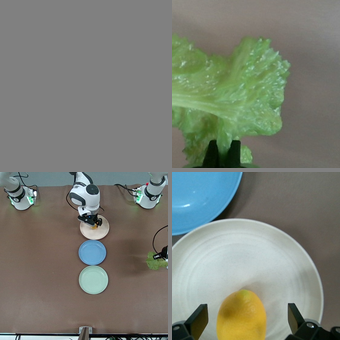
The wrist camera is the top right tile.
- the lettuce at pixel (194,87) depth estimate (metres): 0.14
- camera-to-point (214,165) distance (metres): 0.13
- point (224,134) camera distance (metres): 0.14
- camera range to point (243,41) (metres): 0.15
